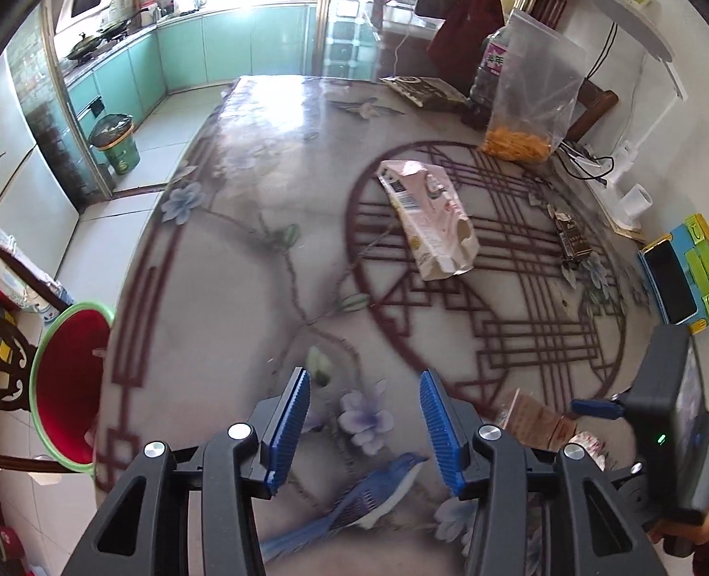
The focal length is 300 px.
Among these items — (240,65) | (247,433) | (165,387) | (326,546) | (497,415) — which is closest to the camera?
(247,433)

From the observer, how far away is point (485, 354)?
0.252 metres

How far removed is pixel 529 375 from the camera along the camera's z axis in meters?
0.246

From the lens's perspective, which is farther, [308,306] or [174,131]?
[174,131]

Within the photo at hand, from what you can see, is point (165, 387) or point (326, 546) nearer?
point (326, 546)

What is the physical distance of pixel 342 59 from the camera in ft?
2.783

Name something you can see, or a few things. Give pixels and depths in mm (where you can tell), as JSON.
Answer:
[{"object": "flattened pink carton", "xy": [430, 220], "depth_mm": 295}, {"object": "phone", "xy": [671, 282]}, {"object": "small dark wrapper", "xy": [574, 237], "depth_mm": 320}, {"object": "painted blue bird", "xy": [365, 499], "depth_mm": 183}]

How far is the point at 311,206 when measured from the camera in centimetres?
31.1

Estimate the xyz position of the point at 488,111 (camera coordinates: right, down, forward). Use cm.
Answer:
(23.1, -31.7, 41.4)

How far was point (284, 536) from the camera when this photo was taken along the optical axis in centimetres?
16.0

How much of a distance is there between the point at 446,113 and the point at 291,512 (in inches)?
24.73

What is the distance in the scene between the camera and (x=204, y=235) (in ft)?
0.913

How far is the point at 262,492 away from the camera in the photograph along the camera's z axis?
0.064 meters

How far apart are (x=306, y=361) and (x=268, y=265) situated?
0.099 metres

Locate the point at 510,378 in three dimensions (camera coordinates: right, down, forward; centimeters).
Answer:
(14.8, 8.5, 24.3)

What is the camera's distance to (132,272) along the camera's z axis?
24.8cm

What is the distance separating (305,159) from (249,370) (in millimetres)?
265

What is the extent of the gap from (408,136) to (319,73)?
2.502 feet
